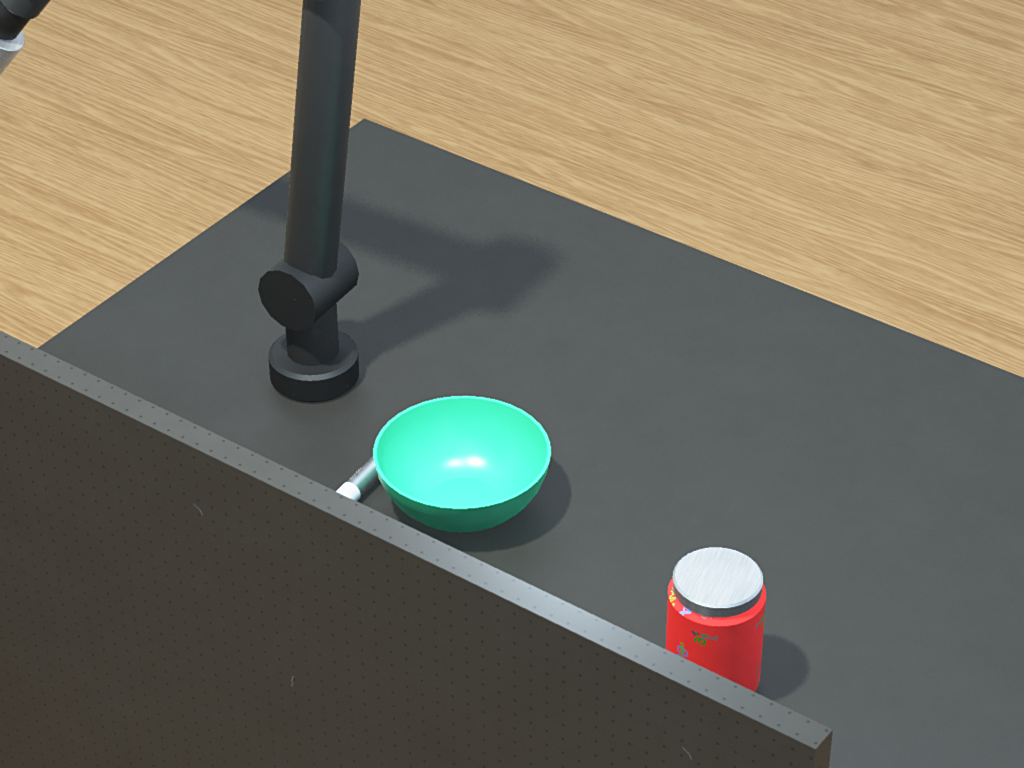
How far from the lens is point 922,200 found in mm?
4320

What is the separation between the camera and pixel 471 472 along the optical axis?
2.616 meters

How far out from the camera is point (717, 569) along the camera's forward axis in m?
2.323

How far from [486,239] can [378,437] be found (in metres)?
0.448

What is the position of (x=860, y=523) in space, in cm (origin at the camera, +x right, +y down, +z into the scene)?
(33.7, 13.5, 256.2)

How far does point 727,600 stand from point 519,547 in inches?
12.02

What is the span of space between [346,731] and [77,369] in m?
0.316

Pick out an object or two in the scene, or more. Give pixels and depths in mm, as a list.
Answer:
- jar (718, 613): 2290 mm

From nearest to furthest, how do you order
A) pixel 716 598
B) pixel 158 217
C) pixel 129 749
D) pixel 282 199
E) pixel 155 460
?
1. pixel 155 460
2. pixel 129 749
3. pixel 716 598
4. pixel 282 199
5. pixel 158 217

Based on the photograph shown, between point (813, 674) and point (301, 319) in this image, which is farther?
point (301, 319)

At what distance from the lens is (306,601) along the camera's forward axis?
1.800 metres

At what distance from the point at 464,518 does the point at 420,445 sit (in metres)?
0.146

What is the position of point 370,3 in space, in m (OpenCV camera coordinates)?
(-0.258, -0.694, 4.837)

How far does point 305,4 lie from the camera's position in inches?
95.94

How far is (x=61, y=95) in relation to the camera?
4.590m

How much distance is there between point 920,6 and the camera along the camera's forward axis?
4819 mm

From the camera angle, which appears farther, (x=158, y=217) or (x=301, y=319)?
(x=158, y=217)

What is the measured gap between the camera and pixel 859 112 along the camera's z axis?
178.50 inches
